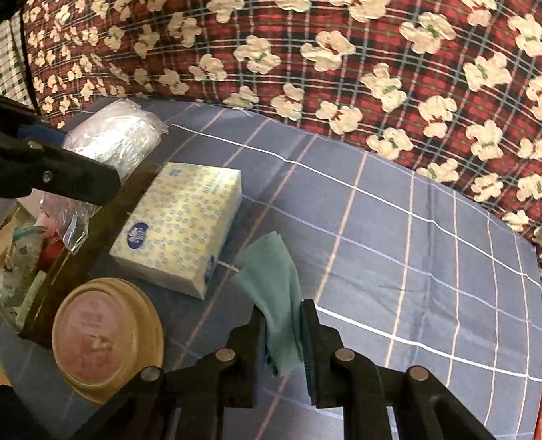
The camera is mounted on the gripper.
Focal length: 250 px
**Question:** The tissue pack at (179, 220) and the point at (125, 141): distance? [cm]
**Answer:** About 12.4 cm

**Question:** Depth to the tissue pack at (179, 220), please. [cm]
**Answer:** About 21.2 cm

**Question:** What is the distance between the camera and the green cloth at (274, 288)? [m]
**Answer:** About 0.112 m

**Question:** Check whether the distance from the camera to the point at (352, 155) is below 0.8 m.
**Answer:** Yes

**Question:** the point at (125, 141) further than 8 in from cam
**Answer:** No

